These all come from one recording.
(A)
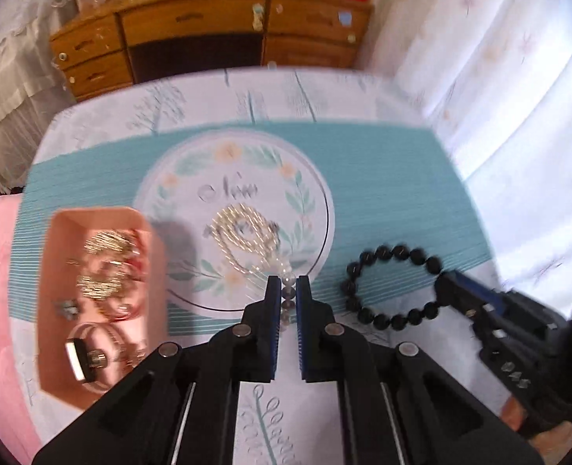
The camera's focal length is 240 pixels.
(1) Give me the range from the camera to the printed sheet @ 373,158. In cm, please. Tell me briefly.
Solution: Roughly 27.8 cm.
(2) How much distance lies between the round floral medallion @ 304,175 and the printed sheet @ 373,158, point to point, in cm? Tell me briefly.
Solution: Around 9.9 cm, point to point.
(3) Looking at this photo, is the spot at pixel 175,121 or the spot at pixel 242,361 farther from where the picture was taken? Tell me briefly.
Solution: The spot at pixel 175,121, by depth.
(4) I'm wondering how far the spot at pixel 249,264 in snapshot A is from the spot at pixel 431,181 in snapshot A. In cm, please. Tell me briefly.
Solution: Estimated: 25.8 cm.
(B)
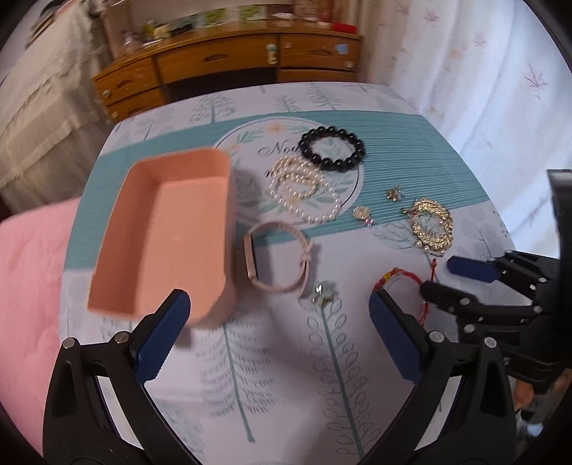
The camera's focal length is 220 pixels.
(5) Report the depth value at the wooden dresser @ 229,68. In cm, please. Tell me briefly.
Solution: Estimated at 70.0 cm.
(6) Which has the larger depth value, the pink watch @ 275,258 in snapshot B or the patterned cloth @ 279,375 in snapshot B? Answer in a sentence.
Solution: The pink watch, it's more distant.
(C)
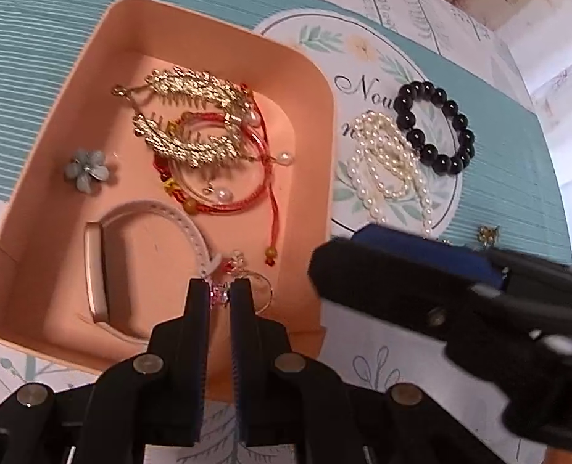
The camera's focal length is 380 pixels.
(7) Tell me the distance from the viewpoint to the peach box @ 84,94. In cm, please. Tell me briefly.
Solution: Roughly 15.1 cm.
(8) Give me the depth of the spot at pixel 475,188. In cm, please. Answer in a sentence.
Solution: I'd say 30.6 cm.
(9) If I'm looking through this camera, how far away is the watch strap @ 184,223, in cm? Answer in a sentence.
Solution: The camera is 18.2 cm from the watch strap @ 184,223.
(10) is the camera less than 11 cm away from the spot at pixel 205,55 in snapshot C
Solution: No
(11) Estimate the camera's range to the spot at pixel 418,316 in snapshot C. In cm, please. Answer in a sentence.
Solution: The depth is 9.6 cm.
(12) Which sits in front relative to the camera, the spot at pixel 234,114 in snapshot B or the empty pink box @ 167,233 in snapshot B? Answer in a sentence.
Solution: It's the empty pink box @ 167,233 in snapshot B.
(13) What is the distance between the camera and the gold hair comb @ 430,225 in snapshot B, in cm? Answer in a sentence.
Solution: The depth is 22.1 cm.
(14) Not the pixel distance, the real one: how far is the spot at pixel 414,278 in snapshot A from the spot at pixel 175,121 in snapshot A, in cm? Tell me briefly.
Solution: 33.8 cm
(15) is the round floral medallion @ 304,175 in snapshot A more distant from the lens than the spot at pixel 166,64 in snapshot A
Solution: No
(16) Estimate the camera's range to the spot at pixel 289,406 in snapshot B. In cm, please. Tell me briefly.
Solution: Roughly 13.4 cm.
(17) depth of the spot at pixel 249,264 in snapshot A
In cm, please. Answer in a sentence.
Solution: The depth is 20.9 cm.
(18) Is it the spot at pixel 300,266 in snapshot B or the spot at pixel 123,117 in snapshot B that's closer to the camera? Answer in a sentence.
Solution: The spot at pixel 300,266 in snapshot B is the nearer one.
